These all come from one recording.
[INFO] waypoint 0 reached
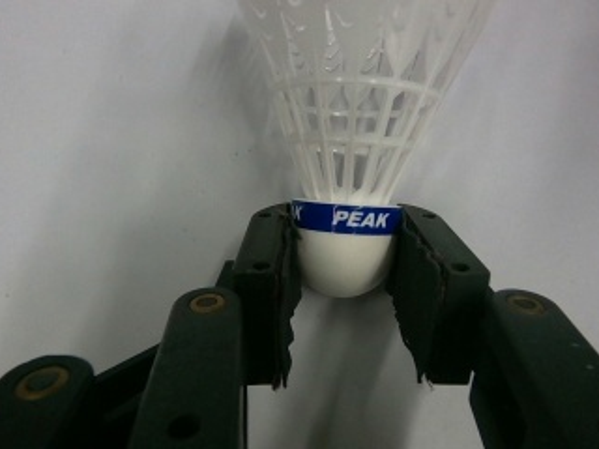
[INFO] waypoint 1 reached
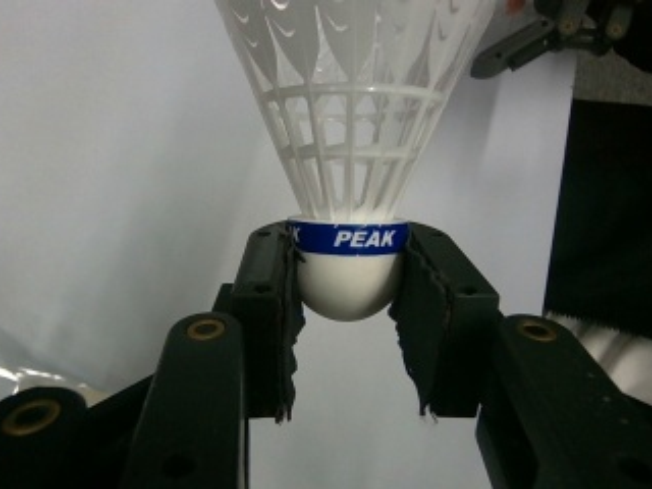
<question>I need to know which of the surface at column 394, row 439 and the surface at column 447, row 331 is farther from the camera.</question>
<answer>The surface at column 394, row 439 is further away.</answer>
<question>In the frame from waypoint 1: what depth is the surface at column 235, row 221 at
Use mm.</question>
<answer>About 298 millimeters.</answer>
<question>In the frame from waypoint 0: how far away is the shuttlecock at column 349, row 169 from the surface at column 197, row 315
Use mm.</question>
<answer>Looks like 39 millimeters.</answer>
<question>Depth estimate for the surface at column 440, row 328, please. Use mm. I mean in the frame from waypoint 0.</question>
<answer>It's about 71 millimeters away.</answer>
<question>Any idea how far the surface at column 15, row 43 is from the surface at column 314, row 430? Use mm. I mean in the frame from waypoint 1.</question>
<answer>They're about 348 millimeters apart.</answer>
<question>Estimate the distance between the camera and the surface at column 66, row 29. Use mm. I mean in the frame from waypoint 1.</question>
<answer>320 millimeters or so.</answer>
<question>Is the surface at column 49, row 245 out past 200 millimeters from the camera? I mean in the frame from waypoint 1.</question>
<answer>Yep.</answer>
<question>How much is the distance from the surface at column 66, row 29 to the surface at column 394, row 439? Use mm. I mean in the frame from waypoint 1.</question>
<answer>Roughly 371 millimeters.</answer>
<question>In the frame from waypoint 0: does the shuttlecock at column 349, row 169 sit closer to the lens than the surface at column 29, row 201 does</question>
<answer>Yep.</answer>
